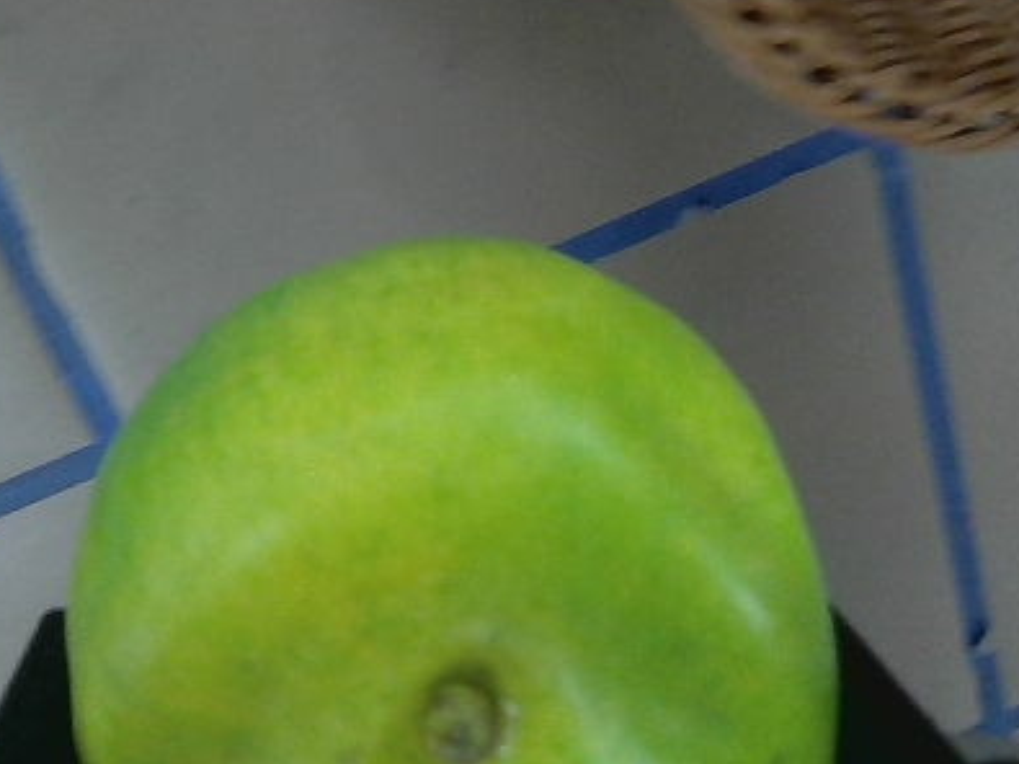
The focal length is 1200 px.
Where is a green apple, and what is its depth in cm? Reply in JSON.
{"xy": [447, 545], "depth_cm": 11.0}
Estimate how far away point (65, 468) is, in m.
0.338
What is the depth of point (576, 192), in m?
0.338
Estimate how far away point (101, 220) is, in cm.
31.8
